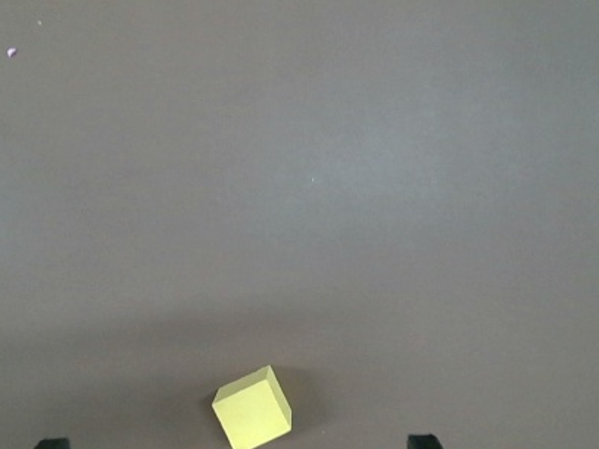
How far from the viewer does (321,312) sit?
2.079ft

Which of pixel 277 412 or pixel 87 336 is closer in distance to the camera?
pixel 277 412

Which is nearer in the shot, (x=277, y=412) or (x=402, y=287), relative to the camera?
(x=277, y=412)

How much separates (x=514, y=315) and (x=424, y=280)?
0.349 feet

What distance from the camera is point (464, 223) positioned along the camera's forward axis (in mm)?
633

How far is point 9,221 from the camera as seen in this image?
63.4 centimetres

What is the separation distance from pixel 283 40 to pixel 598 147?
36.4cm

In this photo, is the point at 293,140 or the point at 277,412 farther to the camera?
the point at 293,140

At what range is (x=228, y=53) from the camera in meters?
0.632

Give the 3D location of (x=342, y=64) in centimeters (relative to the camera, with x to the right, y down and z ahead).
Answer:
(4.7, -17.6, 63.2)

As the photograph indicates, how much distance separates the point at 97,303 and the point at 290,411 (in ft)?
0.811

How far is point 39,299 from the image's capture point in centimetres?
63.4

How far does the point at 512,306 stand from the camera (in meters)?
0.633

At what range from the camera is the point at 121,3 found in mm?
632

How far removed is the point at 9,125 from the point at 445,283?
0.520 m

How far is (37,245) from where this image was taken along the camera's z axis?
0.634 meters

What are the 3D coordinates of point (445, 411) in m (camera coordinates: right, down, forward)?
(0.162, 0.208, 0.634)

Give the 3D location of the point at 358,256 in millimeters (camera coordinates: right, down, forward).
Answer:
(65, 36, 633)

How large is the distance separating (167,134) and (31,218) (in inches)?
7.16

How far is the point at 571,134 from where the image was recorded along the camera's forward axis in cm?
63.2

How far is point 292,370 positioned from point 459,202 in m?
0.263
